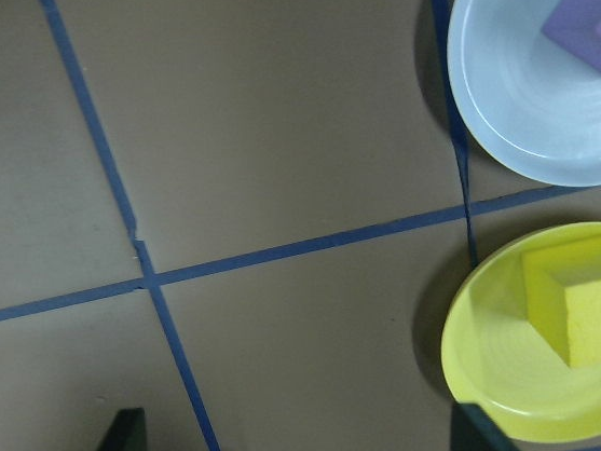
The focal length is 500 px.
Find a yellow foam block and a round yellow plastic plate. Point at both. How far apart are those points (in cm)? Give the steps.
Yellow foam block: at (570, 304), depth: about 30.9 cm
Round yellow plastic plate: at (481, 364), depth: about 39.1 cm
Gap in the image plane: about 6.1 cm
Depth gap = 39.1 - 30.9 = 8.2 cm
Straight-line distance = sqrt(gap in the image plane^2 + depth gap^2) = sqrt(6.1^2 + 8.2^2) = 10.2 cm
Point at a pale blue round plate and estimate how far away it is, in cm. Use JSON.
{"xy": [497, 95], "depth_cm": 32.4}
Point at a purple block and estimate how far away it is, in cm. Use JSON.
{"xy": [576, 25], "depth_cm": 30.8}
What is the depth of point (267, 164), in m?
0.35
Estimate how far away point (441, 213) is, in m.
0.36
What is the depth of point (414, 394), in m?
0.41
